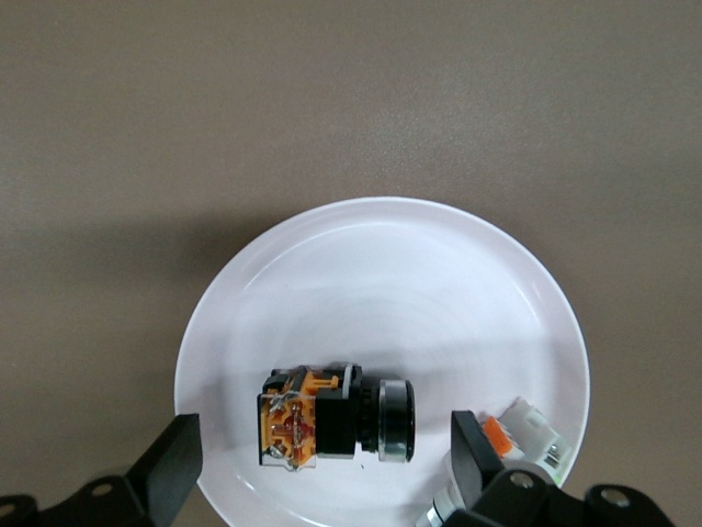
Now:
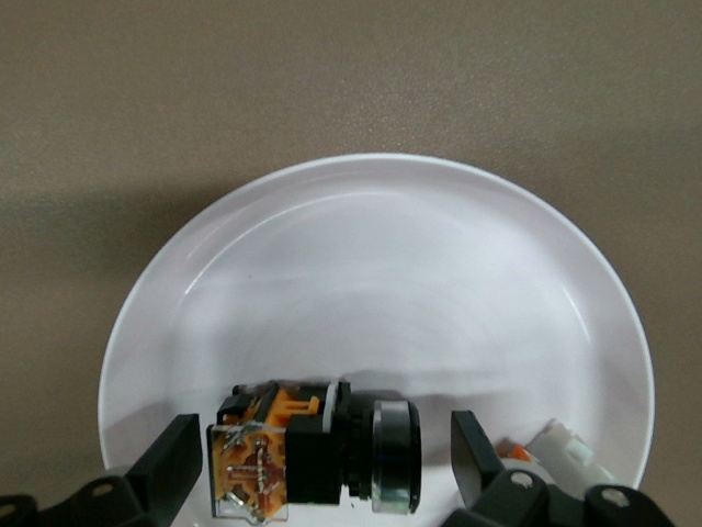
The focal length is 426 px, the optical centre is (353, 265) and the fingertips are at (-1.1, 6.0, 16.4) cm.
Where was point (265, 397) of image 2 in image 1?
[297, 377]
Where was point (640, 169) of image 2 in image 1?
[577, 205]
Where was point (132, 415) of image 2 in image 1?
[198, 391]
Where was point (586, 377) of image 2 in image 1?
[542, 363]
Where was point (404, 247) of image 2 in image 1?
[402, 264]
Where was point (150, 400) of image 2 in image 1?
[211, 379]
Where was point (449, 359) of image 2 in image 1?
[436, 348]
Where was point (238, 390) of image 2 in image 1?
[275, 372]
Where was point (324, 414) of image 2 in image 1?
[343, 386]
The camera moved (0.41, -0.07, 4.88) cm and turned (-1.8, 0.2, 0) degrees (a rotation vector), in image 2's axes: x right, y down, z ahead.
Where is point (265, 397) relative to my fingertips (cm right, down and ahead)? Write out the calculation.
Match in image 1: (297, 377)
Lens distortion: small
With the camera's turn undone = (297, 377) rotated by (1.8, -0.2, 0) degrees = (296, 363)
Shift in y = 363 - 397 = -34 px
Pixels from centre = 363 - 265 = 98 px
Depth = (focal length * move down - pixels from centre * move ahead) / shift = (426 * (-0.07) - 98 * 4.88) / (-34) = (-29.82 - 478.24) / (-34) = -508.06 / (-34) = 14.9 cm
Right of the camera = (x - centre x) * depth / focal length = (265 - 353) * 14.9 / 426 = -3.1 cm
Down from the camera = (y - centre y) * depth / focal length = (397 - 265) * 14.9 / 426 = 4.6 cm
From the fingertips = (right, down, depth) - fingertips = (-3.1, 4.6, 14.9) - (-1.1, 6.0, 16.4) = (-2.0, -1.4, -1.5) cm
Between the fingers? maybe
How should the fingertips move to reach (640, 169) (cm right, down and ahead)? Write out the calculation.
Match in image 1: (577, 205)
Lens distortion: small
With the camera's turn undone = (577, 205) rotated by (1.8, -0.2, 0) degrees = (576, 191)
Shift in x = 576 - 640 = -64 px
Pixels from centre = 576 - 353 = 223 px
Depth = (focal length * move right - pixels from centre * move ahead) / shift = (426 * 0.41 - 223 * 4.88) / (-64) = (174.66 - 1088.24) / (-64) = -913.58 / (-64) = 14.3 cm
Right of the camera ~ 9.8 cm
Down from the camera ~ -3.3 cm
From the fingertips = (right, down, depth) - fingertips = (9.8, -3.3, 14.3) - (-1.1, 6.0, 16.4) = (10.9, -9.3, -2.1) cm
Between the fingers? no
